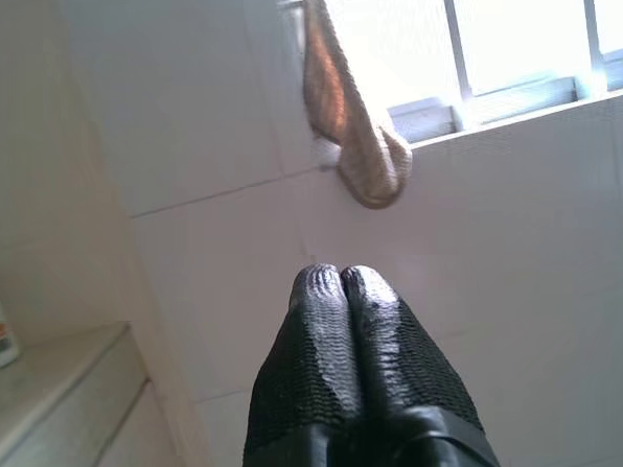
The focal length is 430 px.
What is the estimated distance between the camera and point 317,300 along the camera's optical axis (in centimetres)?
7.3

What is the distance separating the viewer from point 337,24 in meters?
0.463

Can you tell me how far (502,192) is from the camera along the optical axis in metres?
0.510

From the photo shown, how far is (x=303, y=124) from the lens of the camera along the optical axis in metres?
0.473

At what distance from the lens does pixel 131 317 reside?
0.513 metres

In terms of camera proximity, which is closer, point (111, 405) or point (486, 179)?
point (111, 405)

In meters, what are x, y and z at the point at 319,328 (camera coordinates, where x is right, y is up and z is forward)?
(0.001, -0.015, 0.066)

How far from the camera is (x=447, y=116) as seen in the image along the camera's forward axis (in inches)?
22.57

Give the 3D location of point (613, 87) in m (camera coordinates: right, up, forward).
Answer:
(0.433, 0.210, 0.599)

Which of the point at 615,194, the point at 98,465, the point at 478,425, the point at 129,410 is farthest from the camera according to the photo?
the point at 615,194

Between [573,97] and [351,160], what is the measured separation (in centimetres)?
36.4

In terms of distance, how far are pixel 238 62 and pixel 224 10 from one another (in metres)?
0.056

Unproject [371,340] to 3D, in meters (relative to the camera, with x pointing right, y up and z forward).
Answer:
(0.009, -0.017, 0.065)

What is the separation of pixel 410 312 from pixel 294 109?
427 mm

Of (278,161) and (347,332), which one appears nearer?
(347,332)

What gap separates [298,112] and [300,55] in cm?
6.1

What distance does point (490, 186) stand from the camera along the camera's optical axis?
50.8cm

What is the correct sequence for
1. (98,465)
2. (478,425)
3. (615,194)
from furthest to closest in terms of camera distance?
(615,194) > (98,465) > (478,425)

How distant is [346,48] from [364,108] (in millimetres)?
72

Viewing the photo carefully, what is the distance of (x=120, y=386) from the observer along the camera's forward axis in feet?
1.449

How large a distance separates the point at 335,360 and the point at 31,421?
35.2cm

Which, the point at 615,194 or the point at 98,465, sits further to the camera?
the point at 615,194

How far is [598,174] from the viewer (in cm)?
52.1
